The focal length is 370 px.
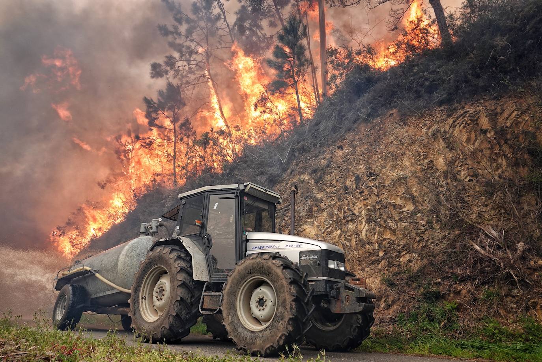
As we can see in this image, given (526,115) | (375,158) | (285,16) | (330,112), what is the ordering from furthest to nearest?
(285,16) > (330,112) > (375,158) > (526,115)

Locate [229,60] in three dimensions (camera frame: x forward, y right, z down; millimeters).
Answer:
(31672, -3501, -10201)

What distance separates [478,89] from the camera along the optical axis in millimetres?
12258

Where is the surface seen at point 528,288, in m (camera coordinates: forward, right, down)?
(7.62, 5.27, 2.19)

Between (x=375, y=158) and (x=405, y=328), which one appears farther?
(x=375, y=158)

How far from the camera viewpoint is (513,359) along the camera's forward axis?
620 cm

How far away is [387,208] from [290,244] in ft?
17.1

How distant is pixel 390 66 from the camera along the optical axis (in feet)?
54.6

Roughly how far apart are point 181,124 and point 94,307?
71.1 ft

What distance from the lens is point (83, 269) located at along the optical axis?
1098 centimetres

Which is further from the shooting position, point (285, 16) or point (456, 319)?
point (285, 16)

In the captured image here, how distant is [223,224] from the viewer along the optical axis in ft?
26.4

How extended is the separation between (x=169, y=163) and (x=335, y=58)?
16.9m

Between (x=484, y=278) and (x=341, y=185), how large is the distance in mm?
5973

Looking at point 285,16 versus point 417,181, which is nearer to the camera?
point 417,181

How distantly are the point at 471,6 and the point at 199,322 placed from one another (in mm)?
14805

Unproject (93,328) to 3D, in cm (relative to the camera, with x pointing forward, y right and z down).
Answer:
(1234, -587, 487)

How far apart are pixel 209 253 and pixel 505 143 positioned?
868 cm

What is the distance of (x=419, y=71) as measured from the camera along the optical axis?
1445 cm

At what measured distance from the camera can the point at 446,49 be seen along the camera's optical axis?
13.9 meters

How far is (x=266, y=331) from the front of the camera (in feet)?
19.9

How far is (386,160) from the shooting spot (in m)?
12.9

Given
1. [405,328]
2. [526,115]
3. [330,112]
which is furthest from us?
[330,112]
